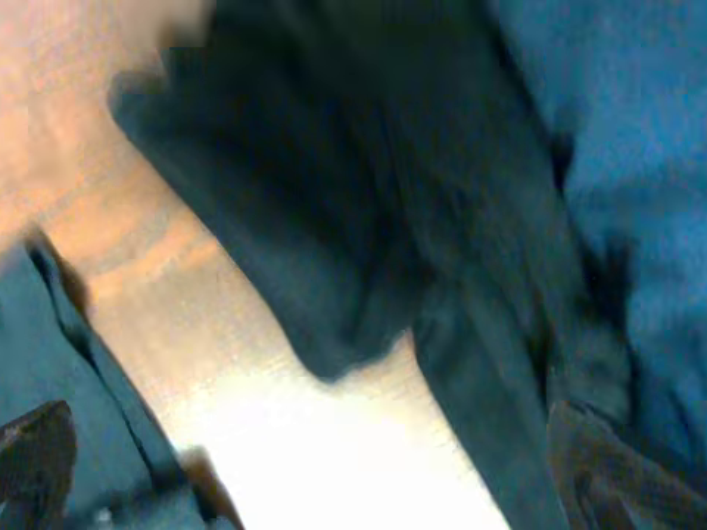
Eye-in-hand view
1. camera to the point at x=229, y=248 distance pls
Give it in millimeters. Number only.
202
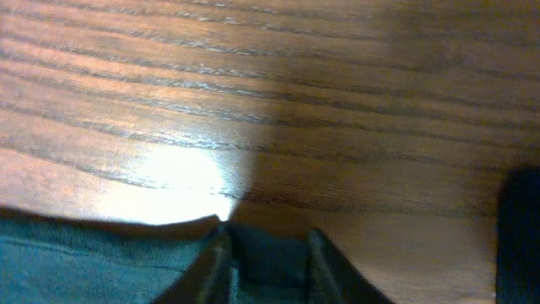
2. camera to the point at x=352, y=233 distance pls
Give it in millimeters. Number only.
96
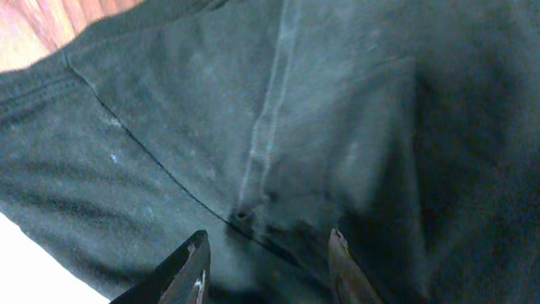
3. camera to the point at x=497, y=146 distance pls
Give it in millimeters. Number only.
119
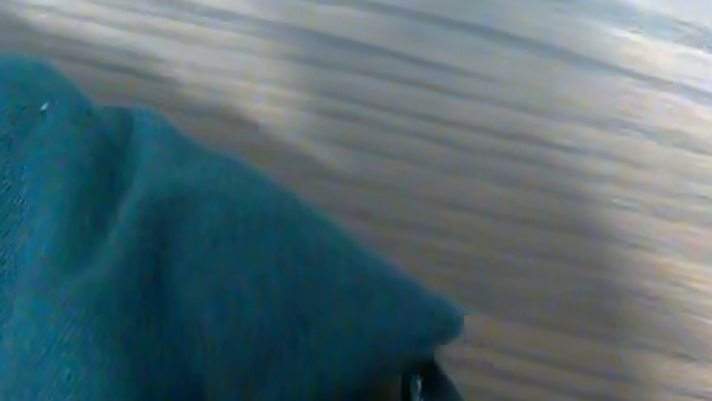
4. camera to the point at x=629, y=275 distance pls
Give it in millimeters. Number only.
116
